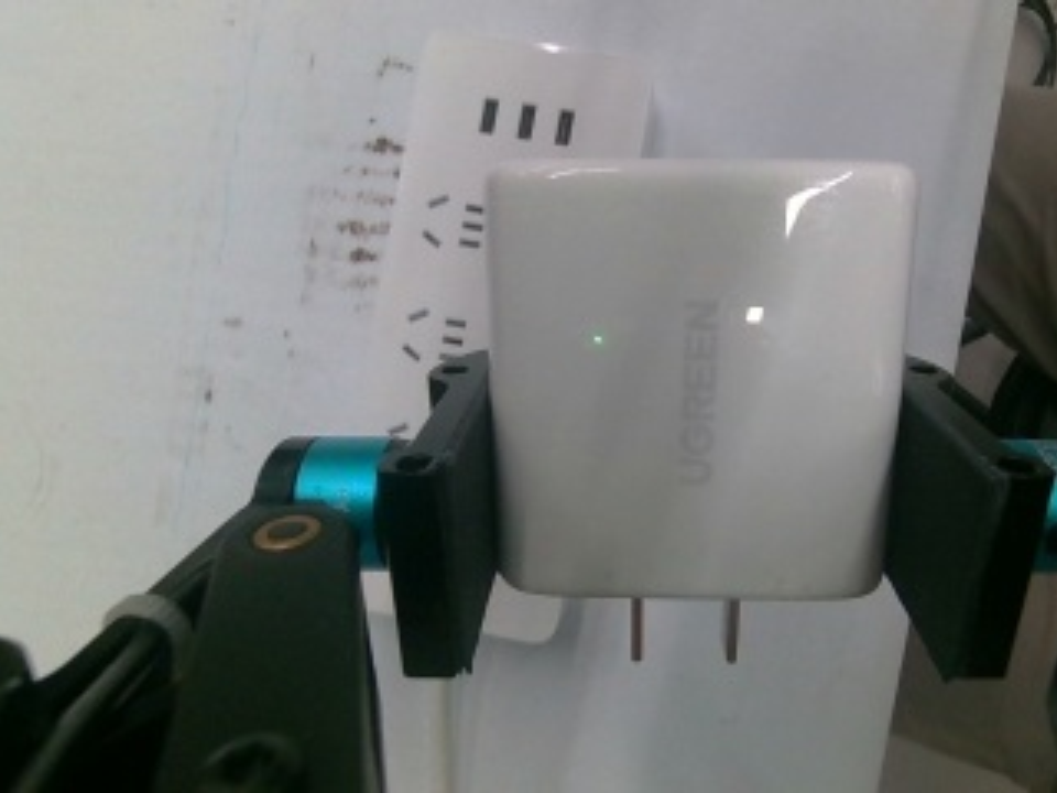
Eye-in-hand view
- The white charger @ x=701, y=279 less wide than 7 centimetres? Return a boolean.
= True
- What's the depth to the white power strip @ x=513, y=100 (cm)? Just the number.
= 25.6
